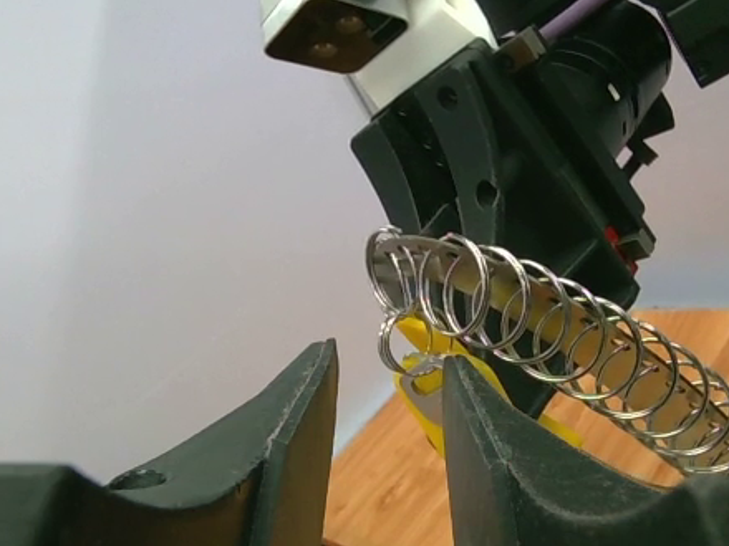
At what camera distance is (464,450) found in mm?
98

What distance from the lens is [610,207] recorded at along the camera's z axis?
22.0cm

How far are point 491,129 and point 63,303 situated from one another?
26.52 inches

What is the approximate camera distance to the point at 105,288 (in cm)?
77.4

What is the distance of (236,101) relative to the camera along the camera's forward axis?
88.1 cm

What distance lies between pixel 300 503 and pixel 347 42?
0.570 feet

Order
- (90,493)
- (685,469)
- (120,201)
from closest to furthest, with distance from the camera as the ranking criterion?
(90,493) → (685,469) → (120,201)

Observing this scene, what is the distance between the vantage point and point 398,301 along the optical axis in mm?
158

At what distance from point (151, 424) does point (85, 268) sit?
203 millimetres

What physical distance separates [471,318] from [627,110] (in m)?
0.162

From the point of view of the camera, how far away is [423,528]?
27.22 inches

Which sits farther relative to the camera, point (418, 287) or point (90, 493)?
point (418, 287)

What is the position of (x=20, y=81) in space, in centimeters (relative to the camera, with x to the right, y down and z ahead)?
(-38.3, -21.3, 73.2)

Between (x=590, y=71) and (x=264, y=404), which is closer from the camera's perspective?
(x=264, y=404)

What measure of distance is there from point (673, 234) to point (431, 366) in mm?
734

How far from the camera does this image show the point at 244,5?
2.935 feet

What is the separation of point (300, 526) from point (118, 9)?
0.839m

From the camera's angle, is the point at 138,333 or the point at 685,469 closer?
the point at 685,469

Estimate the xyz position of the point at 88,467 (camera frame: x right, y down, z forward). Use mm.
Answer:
(-318, 225, 752)

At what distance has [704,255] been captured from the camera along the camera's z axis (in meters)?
0.774

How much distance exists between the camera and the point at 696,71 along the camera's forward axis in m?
0.246

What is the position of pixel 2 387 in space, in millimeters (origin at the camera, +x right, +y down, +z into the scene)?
(-391, 125, 708)

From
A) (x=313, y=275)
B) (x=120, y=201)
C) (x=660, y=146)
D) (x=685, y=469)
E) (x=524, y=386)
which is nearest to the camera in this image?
(x=685, y=469)
